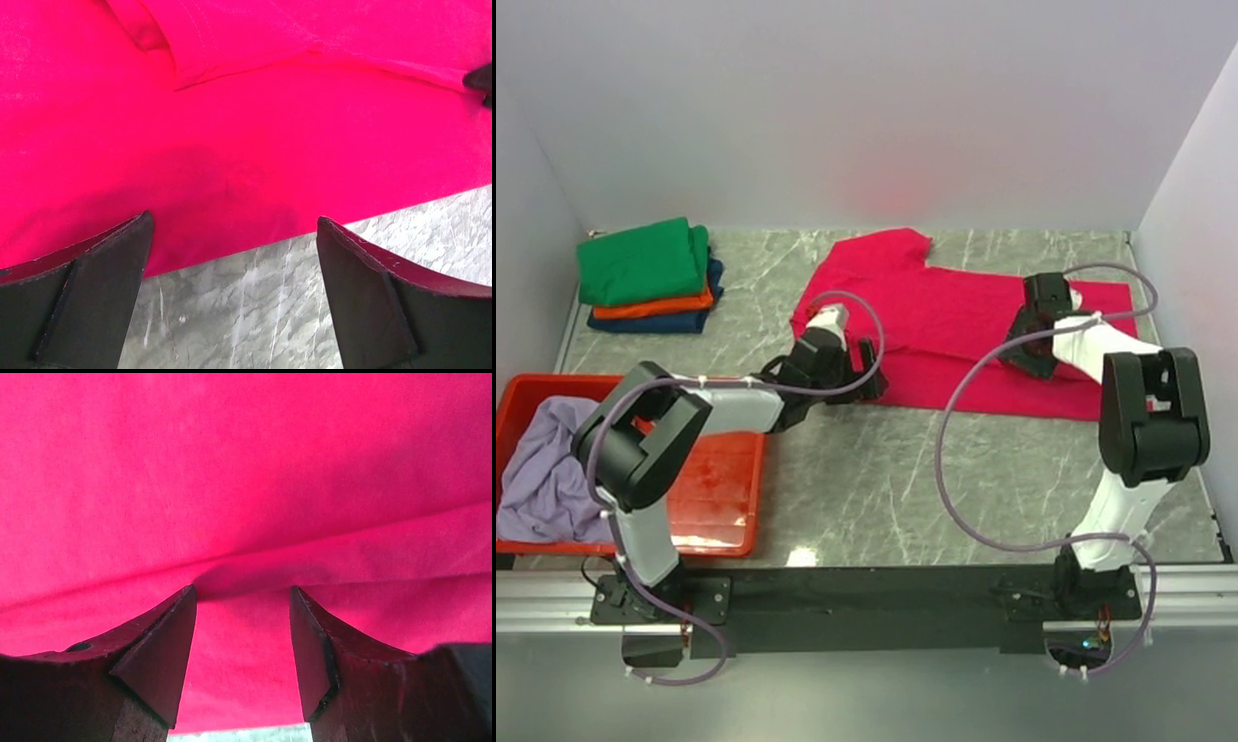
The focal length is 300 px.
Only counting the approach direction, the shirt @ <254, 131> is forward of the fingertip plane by 59 mm.
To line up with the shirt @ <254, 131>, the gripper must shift right.
